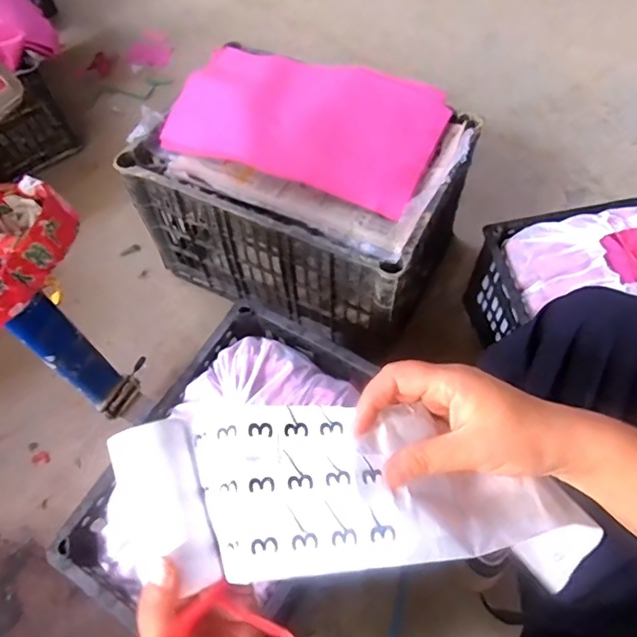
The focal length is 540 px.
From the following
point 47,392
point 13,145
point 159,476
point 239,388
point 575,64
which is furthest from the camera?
point 575,64

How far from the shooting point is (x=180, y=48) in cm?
138.5

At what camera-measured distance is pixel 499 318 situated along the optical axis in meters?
0.870

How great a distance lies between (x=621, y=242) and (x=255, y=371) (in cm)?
56.3

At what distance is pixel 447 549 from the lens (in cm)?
30.2

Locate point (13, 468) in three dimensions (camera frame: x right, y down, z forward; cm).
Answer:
(-48.8, 24.1, 86.3)

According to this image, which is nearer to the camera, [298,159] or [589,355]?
[589,355]

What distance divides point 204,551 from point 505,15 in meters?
1.485

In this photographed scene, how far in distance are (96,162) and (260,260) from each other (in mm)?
552

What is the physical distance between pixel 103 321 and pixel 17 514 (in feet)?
1.163

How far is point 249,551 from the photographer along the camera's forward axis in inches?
11.45

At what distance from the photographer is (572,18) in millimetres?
1374

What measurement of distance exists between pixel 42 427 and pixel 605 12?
63.10 inches

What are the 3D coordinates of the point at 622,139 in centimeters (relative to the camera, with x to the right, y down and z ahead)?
(65.2, -38.3, 115.5)

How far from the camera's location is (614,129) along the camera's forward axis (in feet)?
3.812

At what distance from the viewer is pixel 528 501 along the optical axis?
1.092 ft

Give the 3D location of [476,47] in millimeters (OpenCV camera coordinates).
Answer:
(384, -659, 1312)

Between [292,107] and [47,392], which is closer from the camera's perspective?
[292,107]

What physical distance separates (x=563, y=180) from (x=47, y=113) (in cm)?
108.3

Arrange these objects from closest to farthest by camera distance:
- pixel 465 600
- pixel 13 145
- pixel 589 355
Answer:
pixel 589 355 < pixel 465 600 < pixel 13 145

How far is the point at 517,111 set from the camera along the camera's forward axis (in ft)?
3.865

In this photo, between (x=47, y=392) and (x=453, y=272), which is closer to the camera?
(x=47, y=392)

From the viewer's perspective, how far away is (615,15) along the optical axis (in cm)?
137.2
